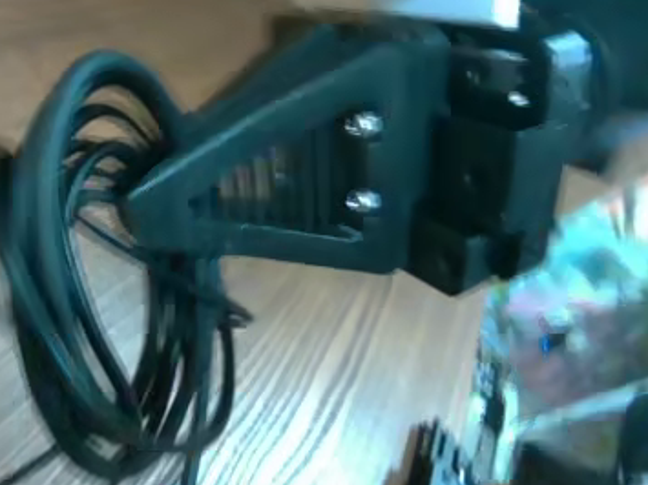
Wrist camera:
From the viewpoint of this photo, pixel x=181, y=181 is 14 cm away.
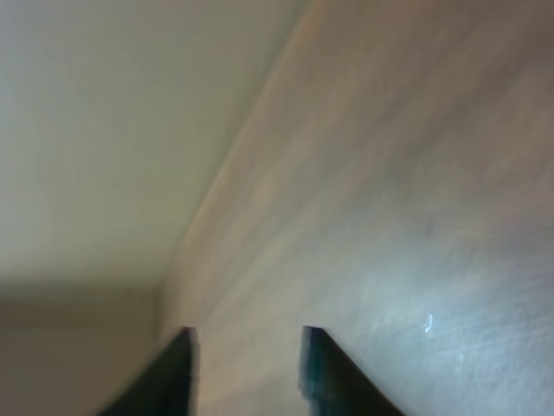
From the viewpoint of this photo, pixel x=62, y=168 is 65 cm away.
